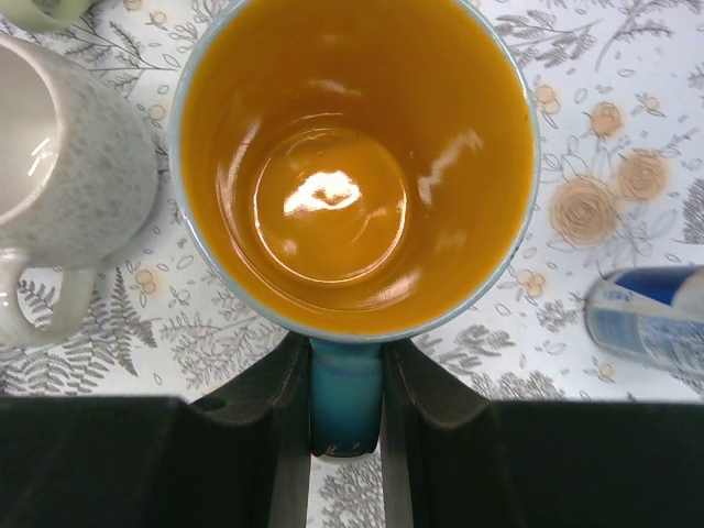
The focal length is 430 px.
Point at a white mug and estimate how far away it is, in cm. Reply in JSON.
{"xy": [77, 149], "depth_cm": 16.2}
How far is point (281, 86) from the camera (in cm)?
11.8
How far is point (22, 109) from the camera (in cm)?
23.4
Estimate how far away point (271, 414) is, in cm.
6.9
